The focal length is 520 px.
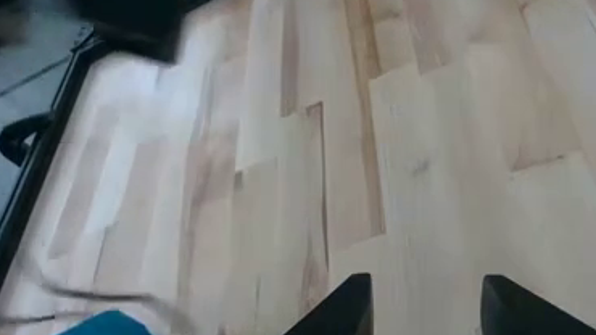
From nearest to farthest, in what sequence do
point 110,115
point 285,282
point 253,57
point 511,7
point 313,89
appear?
point 285,282, point 511,7, point 313,89, point 253,57, point 110,115

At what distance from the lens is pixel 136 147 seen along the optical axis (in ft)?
1.882

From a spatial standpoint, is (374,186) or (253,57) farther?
(253,57)

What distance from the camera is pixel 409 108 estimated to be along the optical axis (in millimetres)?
394

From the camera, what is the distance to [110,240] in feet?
1.634

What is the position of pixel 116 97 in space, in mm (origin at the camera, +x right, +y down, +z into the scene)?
(-211, -82, 669)

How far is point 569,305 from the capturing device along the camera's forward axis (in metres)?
0.245

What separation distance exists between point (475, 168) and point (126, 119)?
424 millimetres

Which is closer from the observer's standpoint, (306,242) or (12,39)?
(12,39)

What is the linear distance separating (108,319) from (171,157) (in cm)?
22.1

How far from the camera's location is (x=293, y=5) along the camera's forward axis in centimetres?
58.0

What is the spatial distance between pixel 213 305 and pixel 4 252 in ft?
0.987

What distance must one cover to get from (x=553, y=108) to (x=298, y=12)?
0.320 meters

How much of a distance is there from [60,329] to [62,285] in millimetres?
49

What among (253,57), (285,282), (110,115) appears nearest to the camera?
(285,282)

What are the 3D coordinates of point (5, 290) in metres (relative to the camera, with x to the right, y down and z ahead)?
(-0.277, 0.120, 0.540)

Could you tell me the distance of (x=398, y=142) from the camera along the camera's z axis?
1.244 ft

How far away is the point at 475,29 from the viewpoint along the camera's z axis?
407mm

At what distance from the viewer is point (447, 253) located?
0.991 ft

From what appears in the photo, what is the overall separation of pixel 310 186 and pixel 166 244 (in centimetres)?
13.8

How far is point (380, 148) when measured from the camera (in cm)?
38.5

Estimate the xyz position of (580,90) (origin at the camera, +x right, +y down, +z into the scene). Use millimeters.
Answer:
(184, -51, 319)
